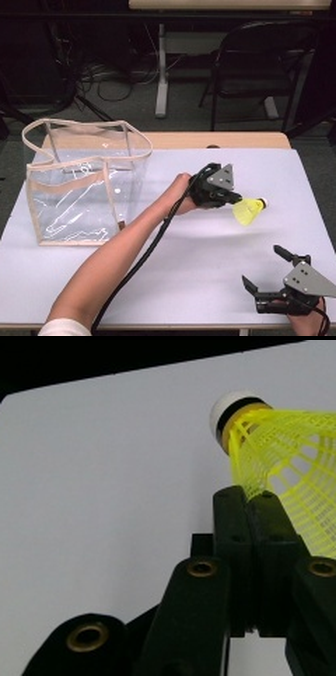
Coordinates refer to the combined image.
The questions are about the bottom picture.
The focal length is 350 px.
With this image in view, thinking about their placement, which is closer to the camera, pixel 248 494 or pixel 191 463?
pixel 248 494

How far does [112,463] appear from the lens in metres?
0.287

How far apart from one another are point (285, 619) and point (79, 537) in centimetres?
20.0

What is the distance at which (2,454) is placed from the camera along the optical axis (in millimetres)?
338

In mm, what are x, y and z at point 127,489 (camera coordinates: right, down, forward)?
(-29, -14, 268)

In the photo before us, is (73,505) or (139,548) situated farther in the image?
(73,505)

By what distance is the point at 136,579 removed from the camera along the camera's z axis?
22.3cm

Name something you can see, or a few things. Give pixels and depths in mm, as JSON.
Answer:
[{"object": "shuttlecock", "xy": [328, 476], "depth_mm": 141}]

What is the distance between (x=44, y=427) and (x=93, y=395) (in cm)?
5.5

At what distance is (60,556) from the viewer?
25.3cm

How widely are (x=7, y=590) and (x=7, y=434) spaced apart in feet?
0.544

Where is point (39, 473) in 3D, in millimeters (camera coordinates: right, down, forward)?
(-106, -28, 308)

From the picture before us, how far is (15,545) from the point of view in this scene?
27.2 cm

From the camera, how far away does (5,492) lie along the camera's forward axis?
1.009 feet

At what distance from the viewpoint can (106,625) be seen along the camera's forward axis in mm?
64

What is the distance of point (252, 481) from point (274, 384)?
19.0cm

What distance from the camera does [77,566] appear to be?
0.243 meters

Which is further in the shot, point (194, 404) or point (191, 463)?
point (194, 404)
